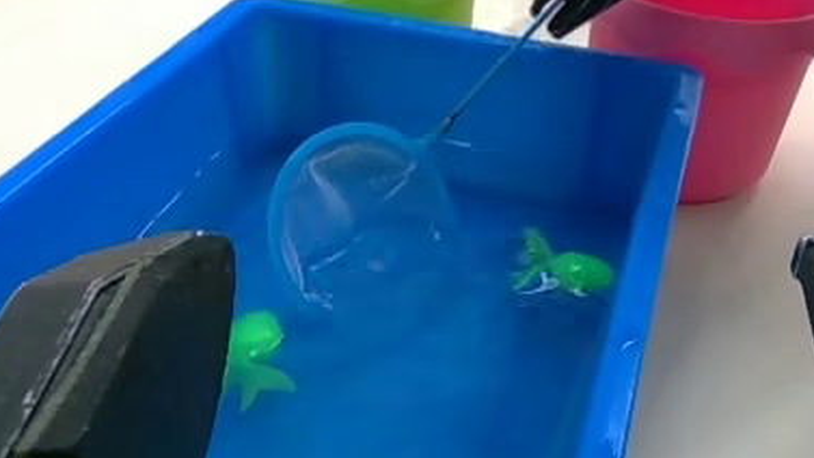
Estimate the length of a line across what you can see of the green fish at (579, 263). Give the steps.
Physical size ≈ 3.0 cm
Edge pixels: (529, 260), (609, 266)
Size in the image = √((609 - 529)² + (266 - 260)²) = 80 px
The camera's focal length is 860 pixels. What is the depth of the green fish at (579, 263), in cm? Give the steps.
Distance from the camera = focal length × physical size / size in the image = 860 × 3.0 / 80 = 32.2 cm
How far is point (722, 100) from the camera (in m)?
0.333
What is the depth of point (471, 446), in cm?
26.2
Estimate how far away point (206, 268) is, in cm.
8.5
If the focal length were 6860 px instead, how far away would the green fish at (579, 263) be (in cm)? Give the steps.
Distance from the camera = focal length × physical size / size in the image = 6860 × 3.0 / 80 = 257.2 cm
